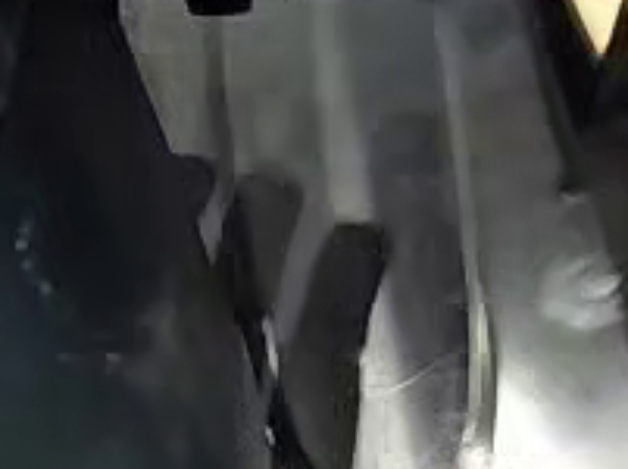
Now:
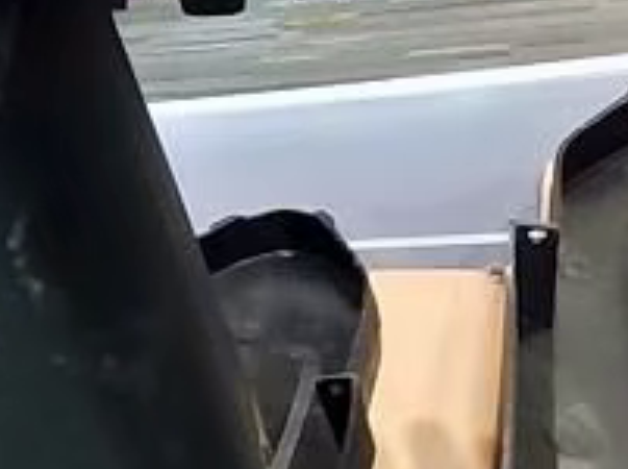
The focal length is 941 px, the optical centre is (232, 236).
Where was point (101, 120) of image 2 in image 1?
on the gripper
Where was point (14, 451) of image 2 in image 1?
on the gripper
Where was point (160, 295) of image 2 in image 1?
on the gripper
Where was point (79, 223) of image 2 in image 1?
on the gripper
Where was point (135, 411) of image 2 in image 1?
on the gripper
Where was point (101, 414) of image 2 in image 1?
on the gripper
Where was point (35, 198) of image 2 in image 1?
on the gripper
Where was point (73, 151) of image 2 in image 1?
on the gripper
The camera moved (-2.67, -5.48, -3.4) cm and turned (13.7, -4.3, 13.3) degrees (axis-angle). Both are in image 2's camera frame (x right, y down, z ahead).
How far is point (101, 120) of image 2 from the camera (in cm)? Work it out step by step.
In image 1: it moves with the camera, so can't triangulate
Estimated depth ≈ 6.9 cm
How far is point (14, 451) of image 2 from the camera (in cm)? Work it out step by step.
In image 1: it moves with the camera, so can't triangulate
Estimated depth ≈ 7.2 cm
